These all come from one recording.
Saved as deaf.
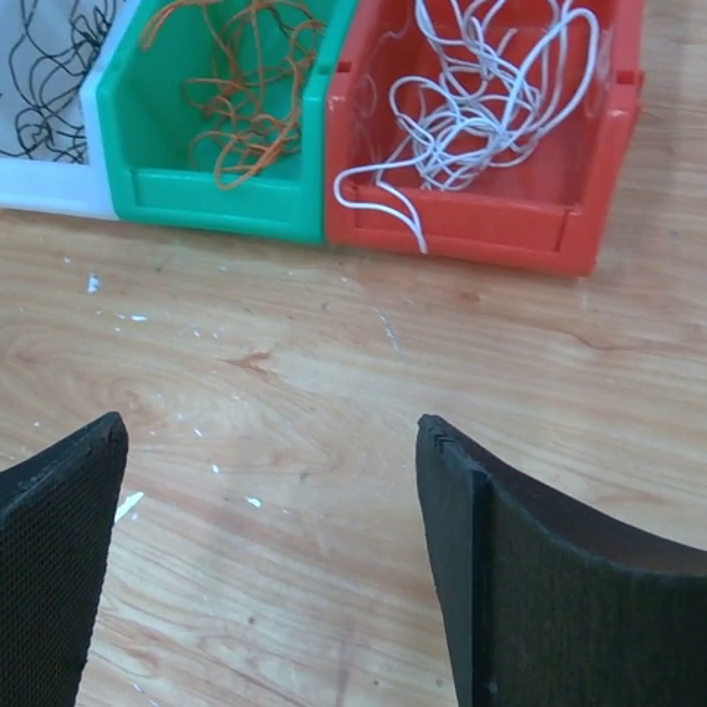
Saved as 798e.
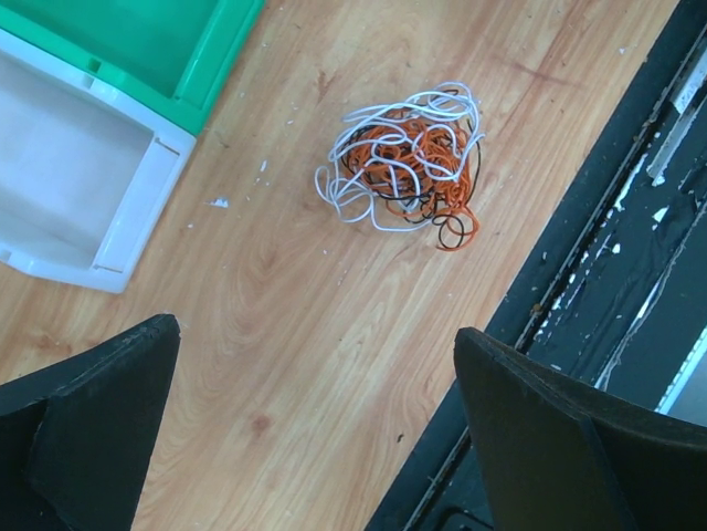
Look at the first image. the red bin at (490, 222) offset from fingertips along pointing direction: 13.7 cm.
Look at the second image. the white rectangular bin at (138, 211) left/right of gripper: Left.
